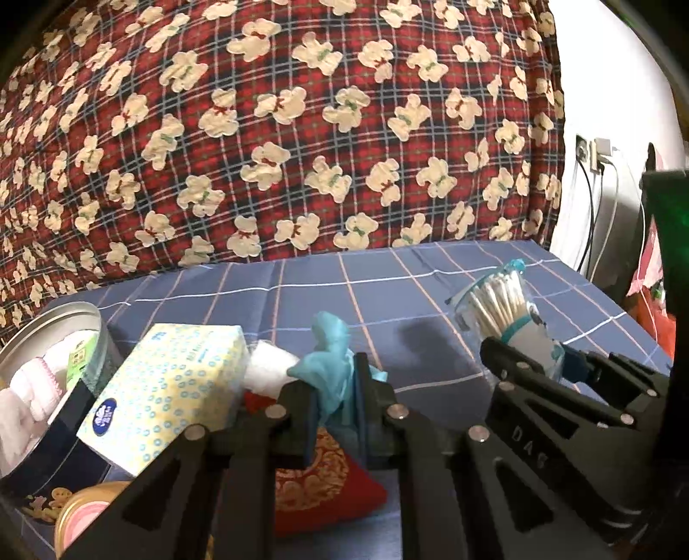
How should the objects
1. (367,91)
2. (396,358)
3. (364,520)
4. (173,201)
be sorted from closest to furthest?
(364,520), (396,358), (367,91), (173,201)

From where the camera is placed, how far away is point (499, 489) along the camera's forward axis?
1.62 inches

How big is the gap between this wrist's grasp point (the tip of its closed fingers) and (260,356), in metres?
0.048

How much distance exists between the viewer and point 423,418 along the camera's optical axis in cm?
7.2

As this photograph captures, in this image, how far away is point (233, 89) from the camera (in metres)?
0.262

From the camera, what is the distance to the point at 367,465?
63 millimetres

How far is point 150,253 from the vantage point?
37.0cm

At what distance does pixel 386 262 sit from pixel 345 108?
0.245 meters

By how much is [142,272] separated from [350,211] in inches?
15.39

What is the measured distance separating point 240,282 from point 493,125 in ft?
1.699

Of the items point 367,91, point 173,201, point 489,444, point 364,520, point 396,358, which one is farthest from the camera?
point 173,201

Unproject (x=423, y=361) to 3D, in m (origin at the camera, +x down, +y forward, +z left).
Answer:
(0.058, 0.216, -0.075)

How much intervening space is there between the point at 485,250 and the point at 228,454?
488mm

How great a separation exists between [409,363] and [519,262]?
123 mm

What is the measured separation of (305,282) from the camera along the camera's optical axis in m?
0.349

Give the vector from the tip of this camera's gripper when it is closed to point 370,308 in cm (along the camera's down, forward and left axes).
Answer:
(-2.0, 16.1, -3.7)

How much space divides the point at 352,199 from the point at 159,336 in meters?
0.339

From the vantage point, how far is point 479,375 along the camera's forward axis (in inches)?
7.68

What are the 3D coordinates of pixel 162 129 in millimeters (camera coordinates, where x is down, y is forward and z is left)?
(-241, 263, 254)

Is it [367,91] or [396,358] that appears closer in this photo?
[396,358]

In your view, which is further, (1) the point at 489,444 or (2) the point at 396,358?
(2) the point at 396,358

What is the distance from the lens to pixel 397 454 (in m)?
0.063

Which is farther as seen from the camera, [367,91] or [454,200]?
[454,200]

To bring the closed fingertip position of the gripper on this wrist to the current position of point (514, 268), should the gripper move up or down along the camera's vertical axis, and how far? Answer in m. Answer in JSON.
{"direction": "up", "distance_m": 0.053}

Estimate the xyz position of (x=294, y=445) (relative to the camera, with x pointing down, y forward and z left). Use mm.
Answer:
(43, 65, 12)

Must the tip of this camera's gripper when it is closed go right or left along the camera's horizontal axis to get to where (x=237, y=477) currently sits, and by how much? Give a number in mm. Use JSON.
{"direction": "left", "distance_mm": 23}

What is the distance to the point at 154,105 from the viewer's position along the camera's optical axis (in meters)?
0.237
